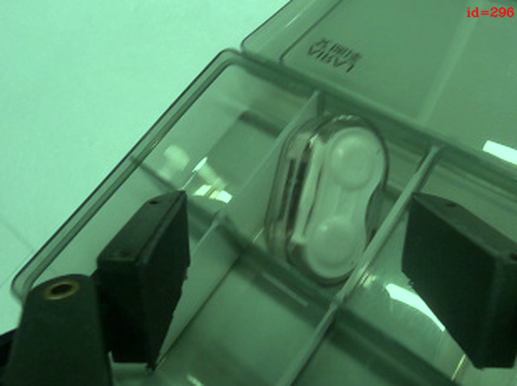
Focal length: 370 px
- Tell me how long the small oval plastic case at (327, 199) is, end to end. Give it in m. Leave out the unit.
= 0.060
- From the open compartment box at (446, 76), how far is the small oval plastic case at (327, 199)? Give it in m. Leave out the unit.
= 0.104
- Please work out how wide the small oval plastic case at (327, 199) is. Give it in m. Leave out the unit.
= 0.042
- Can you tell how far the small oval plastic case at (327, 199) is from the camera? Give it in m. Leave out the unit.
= 0.132
